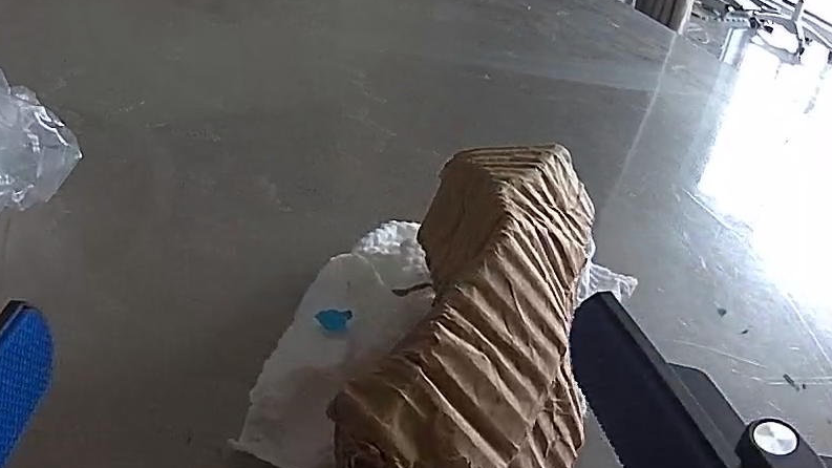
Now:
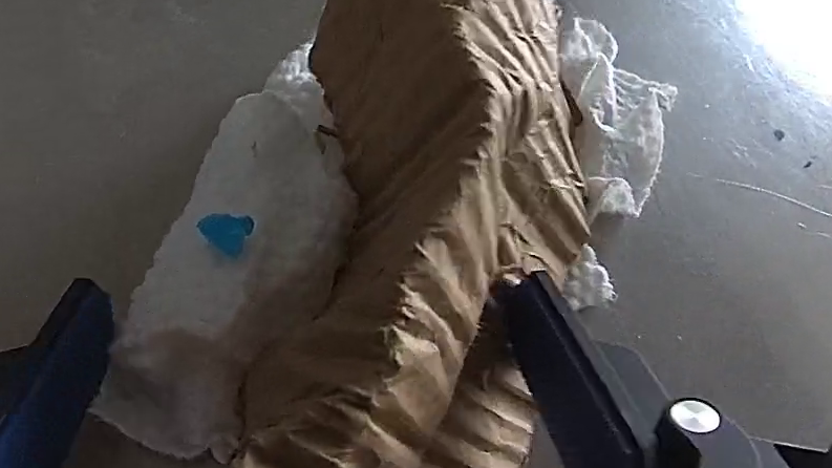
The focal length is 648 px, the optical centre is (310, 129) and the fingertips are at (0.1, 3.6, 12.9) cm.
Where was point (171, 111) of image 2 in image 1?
[267, 269]
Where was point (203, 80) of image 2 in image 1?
[289, 251]
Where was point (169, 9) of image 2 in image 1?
[251, 197]
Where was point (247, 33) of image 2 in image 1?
[323, 222]
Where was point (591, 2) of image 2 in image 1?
[596, 225]
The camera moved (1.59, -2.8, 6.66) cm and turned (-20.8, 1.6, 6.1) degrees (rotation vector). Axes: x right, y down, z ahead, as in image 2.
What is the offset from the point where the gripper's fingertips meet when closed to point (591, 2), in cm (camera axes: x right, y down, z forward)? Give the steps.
Match in image 1: (596, 225)
Lens distortion: too large to triangulate
Depth by eye ≈ 20.4 cm
Right of the camera ≈ 9.6 cm
Down from the camera ≈ -4.4 cm
Offset = (right, down, depth) - fingertips = (9.6, -4.4, 20.4) - (0.1, 3.6, 12.9) = (9.5, -8.0, 7.5) cm
Would closing now pinch that exact spot? no
